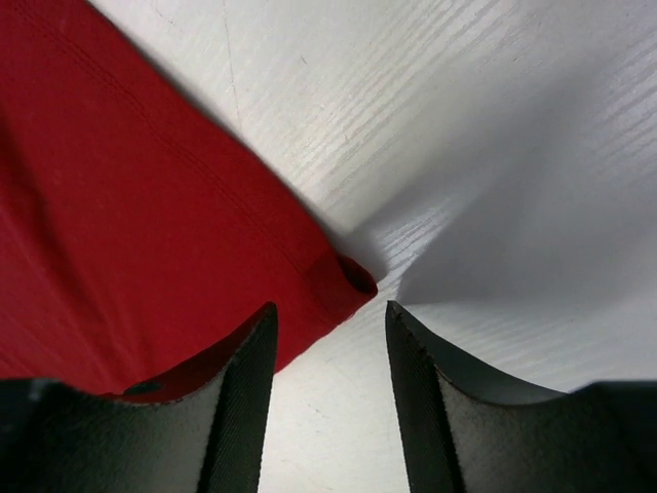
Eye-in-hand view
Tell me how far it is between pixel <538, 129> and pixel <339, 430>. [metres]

Around 0.182 metres.

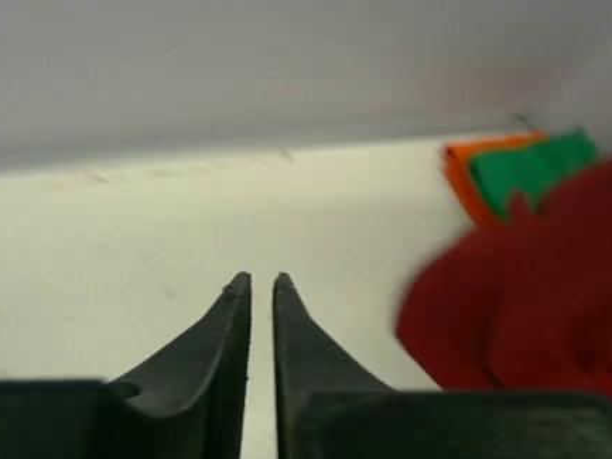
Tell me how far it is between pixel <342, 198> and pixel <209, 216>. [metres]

Around 0.175 metres.

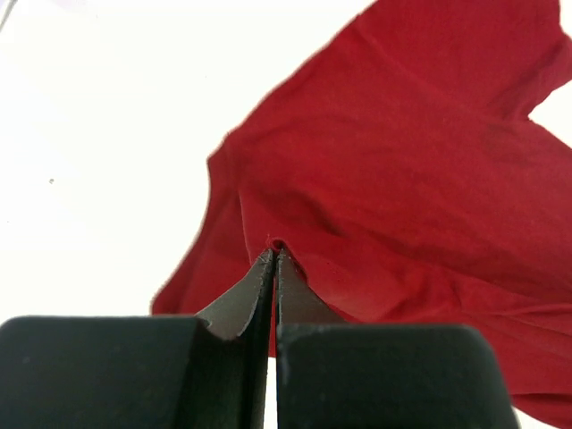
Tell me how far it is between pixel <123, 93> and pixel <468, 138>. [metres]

Around 0.316 metres.

